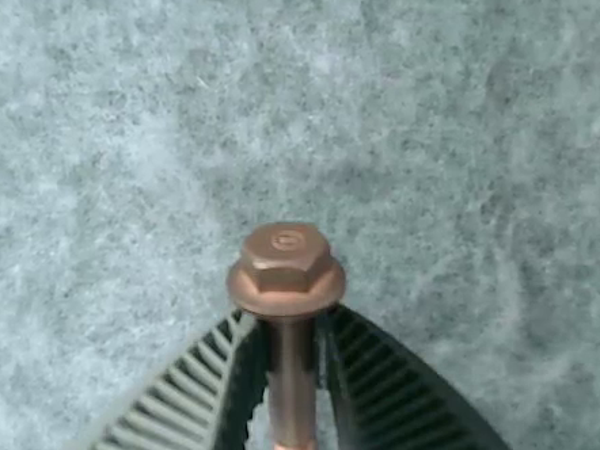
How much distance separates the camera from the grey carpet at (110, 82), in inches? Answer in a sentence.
The grey carpet at (110, 82) sits 5.5 inches from the camera.
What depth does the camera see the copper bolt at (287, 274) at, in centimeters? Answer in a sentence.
The copper bolt at (287, 274) appears at a camera distance of 10.7 centimeters.
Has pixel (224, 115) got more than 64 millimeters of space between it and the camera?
yep
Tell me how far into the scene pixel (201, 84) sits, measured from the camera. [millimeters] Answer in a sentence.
The camera is separated from pixel (201, 84) by 140 millimeters.
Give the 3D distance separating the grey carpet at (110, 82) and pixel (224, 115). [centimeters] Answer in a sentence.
The distance of the grey carpet at (110, 82) from pixel (224, 115) is about 2.6 centimeters.
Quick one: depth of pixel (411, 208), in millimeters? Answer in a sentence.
The camera sees pixel (411, 208) at a depth of 138 millimeters.
